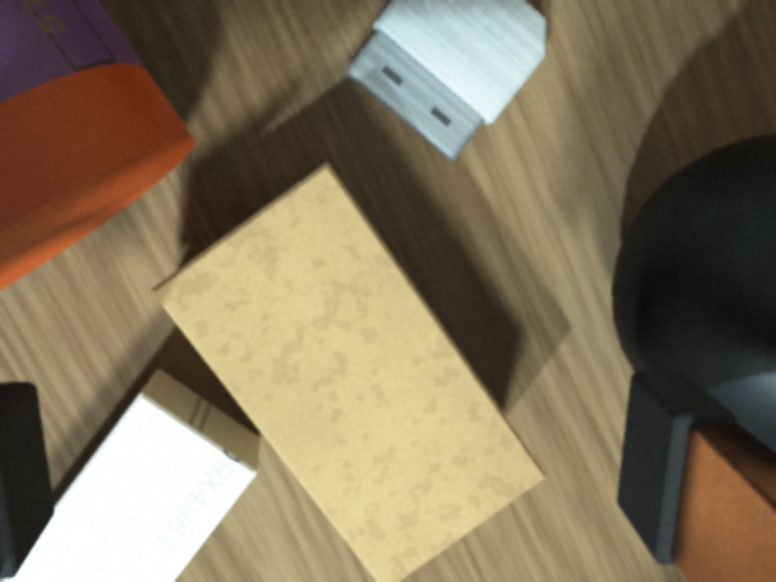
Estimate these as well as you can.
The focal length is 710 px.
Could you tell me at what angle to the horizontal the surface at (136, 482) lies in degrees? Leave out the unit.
0
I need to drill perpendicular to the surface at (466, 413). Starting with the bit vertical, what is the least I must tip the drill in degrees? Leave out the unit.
0
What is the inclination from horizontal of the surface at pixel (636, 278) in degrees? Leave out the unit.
88
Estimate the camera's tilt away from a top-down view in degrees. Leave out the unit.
12
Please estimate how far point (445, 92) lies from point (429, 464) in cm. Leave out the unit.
8.3
